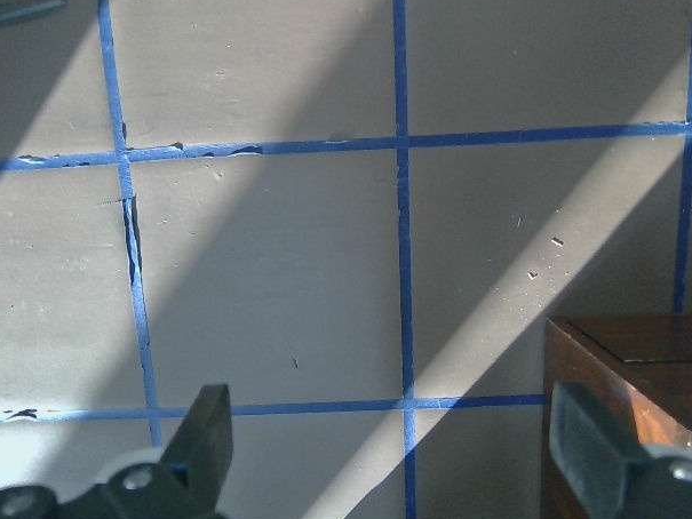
Could you estimate how much farther the point at (x=383, y=226) is from the camera than the drawer near (x=630, y=385)? Use mm. A rough figure will do.
124 mm
If I'm looking through this camera, how far away is the point at (x=284, y=132)? Use mm. A rough figure will do.
434 mm
Taking 1000 mm as the threshold, is the point at (x=663, y=226) beyond it from the camera? Reply YES or NO.
NO
Which object has the greater depth, the point at (x=667, y=506) or the point at (x=260, y=21)?
the point at (x=260, y=21)
So how far away from us is the point at (x=145, y=368) in this picture? Use mm. A rough figure will do.
468 mm
